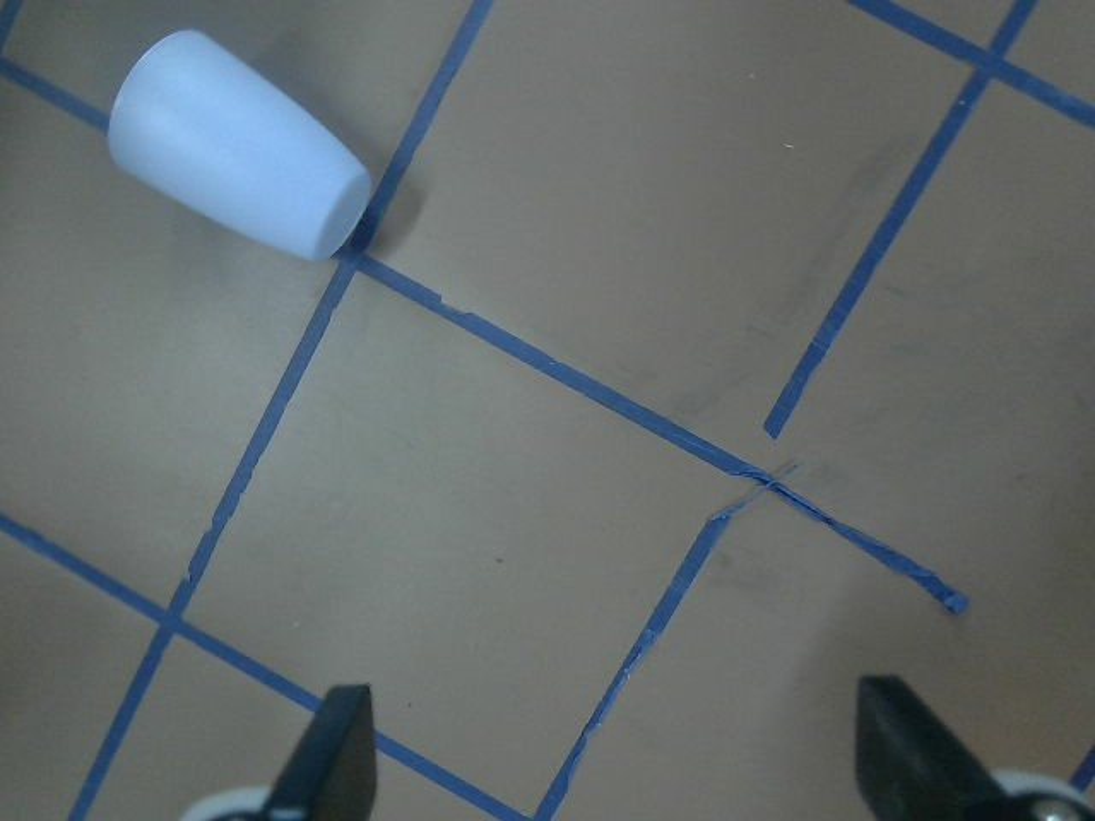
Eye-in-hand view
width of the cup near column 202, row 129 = 7 centimetres
